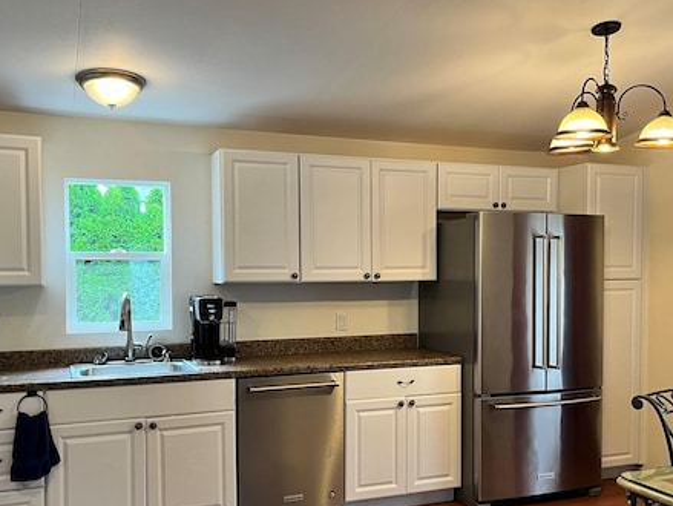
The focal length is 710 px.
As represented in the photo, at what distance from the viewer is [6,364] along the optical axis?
3.74 metres

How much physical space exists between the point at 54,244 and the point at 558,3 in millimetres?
2772

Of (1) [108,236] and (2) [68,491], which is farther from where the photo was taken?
(1) [108,236]

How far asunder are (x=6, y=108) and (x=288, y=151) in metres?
1.50

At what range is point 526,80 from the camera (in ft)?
12.2

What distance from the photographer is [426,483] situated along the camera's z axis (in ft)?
13.0

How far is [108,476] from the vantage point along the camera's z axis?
336 centimetres

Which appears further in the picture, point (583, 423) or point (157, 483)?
point (583, 423)

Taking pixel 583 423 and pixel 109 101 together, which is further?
pixel 583 423

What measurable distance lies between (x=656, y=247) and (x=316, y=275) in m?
2.20

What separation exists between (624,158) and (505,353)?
5.84ft

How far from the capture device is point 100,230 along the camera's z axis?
13.1 feet

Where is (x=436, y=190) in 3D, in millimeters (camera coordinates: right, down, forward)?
(606, -374, 4280)

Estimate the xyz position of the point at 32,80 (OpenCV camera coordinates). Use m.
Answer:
(-1.39, -0.79, 3.41)

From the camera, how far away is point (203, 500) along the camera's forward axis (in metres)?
3.52

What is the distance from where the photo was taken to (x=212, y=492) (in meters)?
3.54

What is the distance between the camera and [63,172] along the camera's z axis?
3871 millimetres

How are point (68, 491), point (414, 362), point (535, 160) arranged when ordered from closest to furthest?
point (68, 491) → point (414, 362) → point (535, 160)

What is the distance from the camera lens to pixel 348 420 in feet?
12.5

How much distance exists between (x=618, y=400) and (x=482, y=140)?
1.90 m

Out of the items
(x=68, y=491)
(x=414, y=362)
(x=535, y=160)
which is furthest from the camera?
(x=535, y=160)

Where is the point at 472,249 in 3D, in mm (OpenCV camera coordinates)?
(769, -21, 3948)

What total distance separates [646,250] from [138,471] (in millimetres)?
3309
